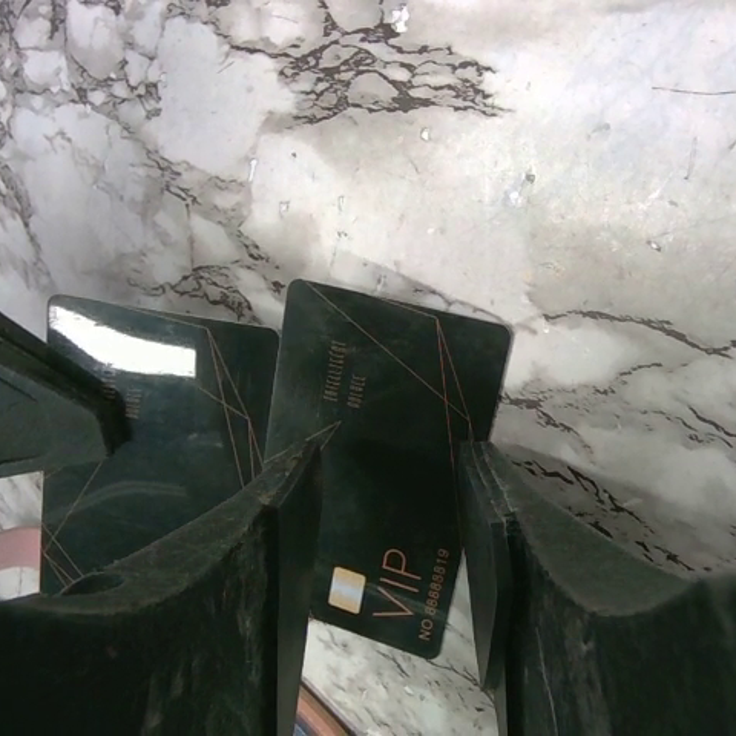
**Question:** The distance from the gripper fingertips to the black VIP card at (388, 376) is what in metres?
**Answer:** 0.018

